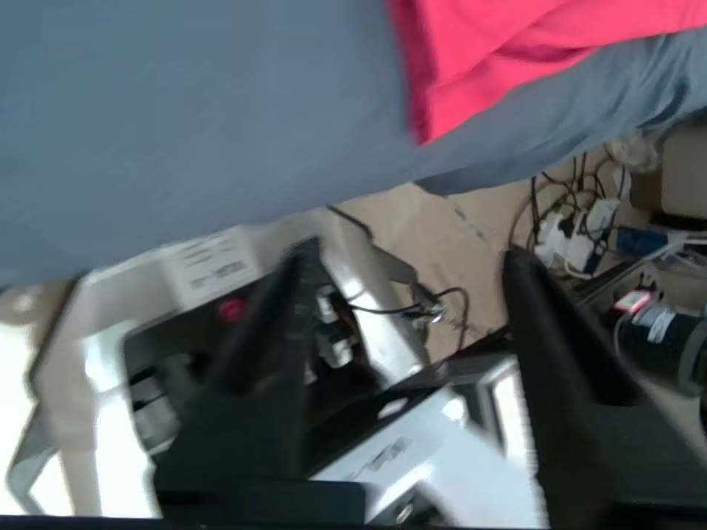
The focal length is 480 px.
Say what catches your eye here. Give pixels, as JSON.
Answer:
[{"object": "garment", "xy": [490, 44]}]

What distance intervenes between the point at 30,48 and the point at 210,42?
65 millimetres

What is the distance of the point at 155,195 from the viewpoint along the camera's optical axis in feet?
0.71

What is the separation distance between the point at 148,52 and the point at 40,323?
407 millimetres

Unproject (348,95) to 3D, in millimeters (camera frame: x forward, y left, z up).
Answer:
(253, 3, 89)

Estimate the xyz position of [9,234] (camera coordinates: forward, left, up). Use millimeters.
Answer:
(192, 134, 12)

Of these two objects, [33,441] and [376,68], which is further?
[33,441]

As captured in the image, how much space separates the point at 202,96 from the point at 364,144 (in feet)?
0.31

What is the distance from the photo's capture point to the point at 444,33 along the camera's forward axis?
261 mm

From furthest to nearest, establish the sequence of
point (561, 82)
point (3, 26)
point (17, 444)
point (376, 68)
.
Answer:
1. point (17, 444)
2. point (561, 82)
3. point (376, 68)
4. point (3, 26)

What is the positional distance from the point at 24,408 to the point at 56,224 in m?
0.42

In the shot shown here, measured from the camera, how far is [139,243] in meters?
0.23

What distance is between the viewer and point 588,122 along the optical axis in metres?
0.40

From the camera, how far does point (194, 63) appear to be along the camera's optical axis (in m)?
0.21

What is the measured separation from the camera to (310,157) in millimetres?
256

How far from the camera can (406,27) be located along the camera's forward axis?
26.0 cm

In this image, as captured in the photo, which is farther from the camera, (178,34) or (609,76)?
(609,76)

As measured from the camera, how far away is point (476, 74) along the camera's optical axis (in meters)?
0.29
